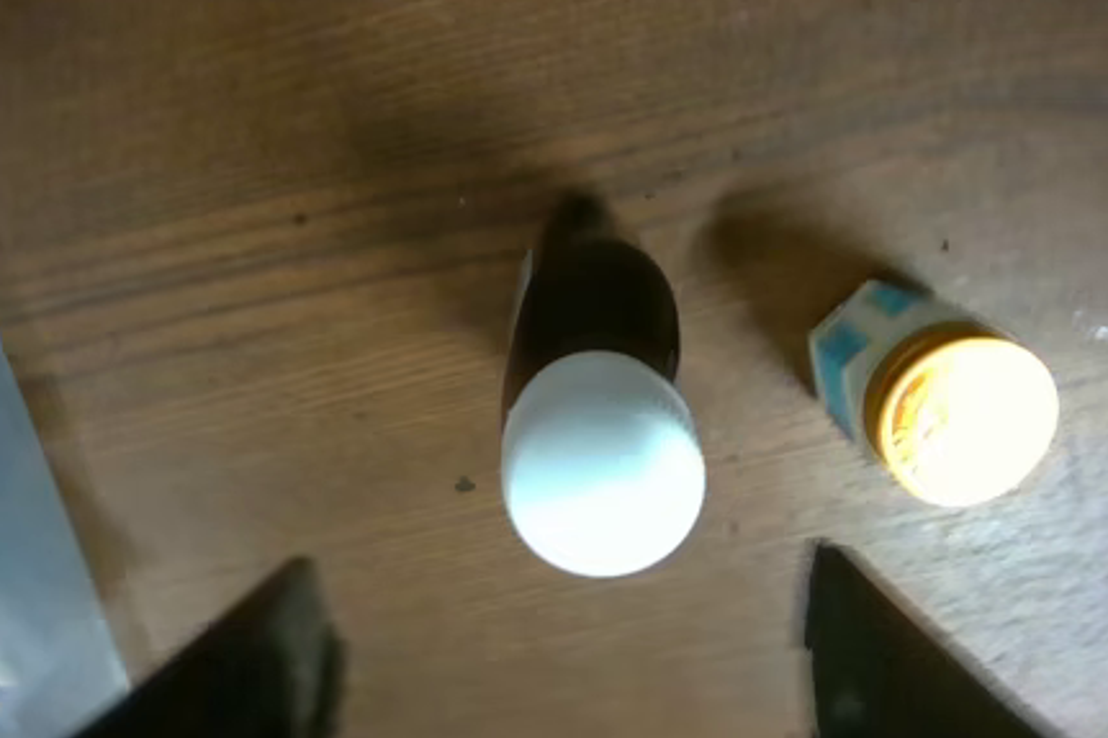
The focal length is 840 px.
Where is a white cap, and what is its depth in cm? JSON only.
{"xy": [602, 456], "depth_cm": 11.9}
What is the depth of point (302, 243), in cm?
22.7
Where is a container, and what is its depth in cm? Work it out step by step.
Position in the image: (934, 389)
Edge pixels: (841, 303), (1027, 474)
Span in the image = sqrt((1027 - 841)^2 + (474 - 303)^2) = 253 px
Actual span ≈ 5.9 cm
Depth = focal length * actual span / span in the image = 840 * 5.9 / 253 = 19.6 cm
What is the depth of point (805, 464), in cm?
23.9
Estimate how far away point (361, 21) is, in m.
0.21
